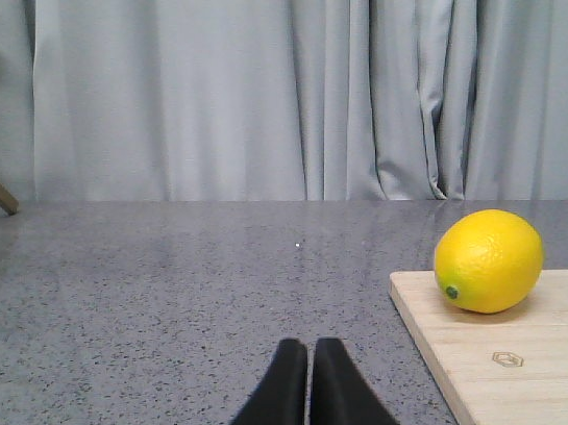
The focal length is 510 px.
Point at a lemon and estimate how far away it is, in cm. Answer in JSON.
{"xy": [490, 255], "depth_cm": 32.9}
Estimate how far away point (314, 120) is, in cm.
72.3
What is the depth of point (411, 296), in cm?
38.2
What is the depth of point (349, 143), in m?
0.720
